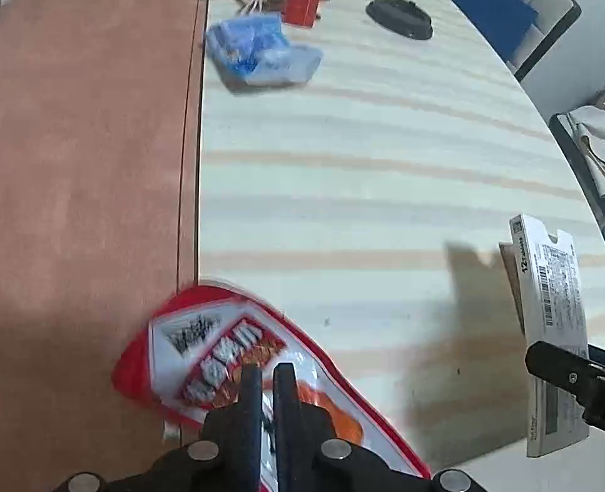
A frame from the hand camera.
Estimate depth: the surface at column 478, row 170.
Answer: 30.6 cm
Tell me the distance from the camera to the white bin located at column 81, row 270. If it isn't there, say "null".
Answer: null
